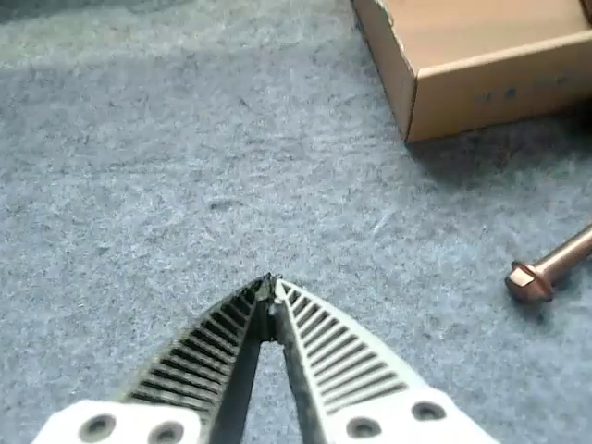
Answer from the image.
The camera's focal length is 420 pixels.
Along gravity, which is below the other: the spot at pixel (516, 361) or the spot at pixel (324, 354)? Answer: the spot at pixel (516, 361)
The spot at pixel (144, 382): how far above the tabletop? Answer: 10.2 cm
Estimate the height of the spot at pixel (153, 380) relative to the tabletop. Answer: 10.1 cm
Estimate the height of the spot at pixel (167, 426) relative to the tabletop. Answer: 11.3 cm
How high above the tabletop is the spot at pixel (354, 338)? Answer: 9.0 cm
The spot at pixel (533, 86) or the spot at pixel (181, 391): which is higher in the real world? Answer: the spot at pixel (181, 391)
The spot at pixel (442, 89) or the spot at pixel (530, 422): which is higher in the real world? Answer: the spot at pixel (442, 89)
